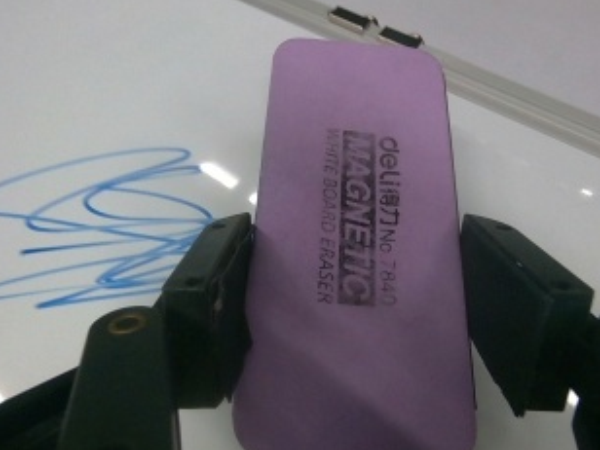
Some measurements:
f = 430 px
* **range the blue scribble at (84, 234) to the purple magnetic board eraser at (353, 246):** 4 in.
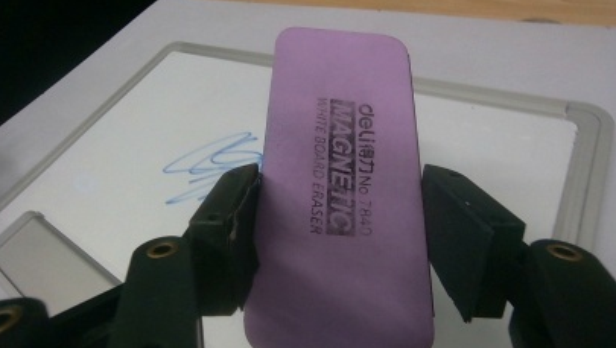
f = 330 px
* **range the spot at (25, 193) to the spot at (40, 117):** 6 in.
